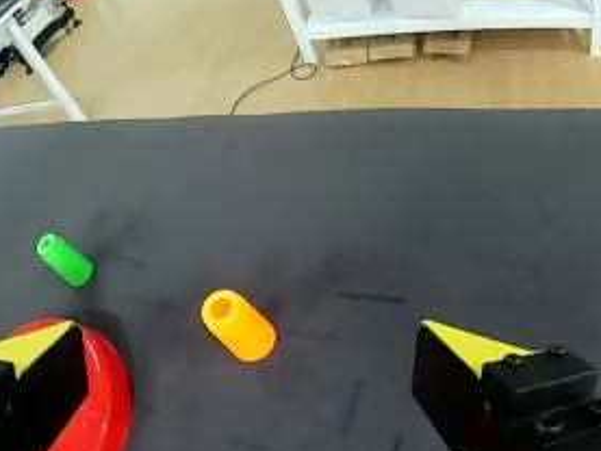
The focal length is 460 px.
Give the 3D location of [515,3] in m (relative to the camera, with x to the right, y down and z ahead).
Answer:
(0.733, -0.710, 1.276)

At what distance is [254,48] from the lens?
1.945 m

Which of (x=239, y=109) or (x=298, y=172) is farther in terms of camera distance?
(x=239, y=109)

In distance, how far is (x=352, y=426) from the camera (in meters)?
0.260

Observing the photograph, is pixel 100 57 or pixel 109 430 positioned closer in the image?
pixel 109 430

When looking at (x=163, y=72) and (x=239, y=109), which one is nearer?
(x=239, y=109)

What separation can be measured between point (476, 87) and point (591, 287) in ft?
4.041

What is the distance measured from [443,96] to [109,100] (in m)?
1.648

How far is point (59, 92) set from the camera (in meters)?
1.860

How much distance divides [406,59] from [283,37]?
649mm

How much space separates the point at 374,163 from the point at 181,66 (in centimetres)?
196.8

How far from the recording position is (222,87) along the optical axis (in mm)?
1846

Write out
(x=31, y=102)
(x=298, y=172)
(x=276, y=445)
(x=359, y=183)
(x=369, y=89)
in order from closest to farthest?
(x=276, y=445), (x=359, y=183), (x=298, y=172), (x=369, y=89), (x=31, y=102)

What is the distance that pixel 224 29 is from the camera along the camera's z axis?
7.099 ft

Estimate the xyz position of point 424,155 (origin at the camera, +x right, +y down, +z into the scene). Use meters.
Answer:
(0.101, -0.055, 0.361)

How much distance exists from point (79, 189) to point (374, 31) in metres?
1.283

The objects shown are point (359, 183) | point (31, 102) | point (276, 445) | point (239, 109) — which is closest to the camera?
point (276, 445)

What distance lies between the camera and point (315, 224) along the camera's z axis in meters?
0.357

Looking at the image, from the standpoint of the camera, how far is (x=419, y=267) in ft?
1.009

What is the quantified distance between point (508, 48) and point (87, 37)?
2805 millimetres

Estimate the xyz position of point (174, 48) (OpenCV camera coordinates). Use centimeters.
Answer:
(-66.2, -93.1, 223.7)

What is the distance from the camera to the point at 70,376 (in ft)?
0.310

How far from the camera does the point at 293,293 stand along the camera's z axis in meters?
0.328
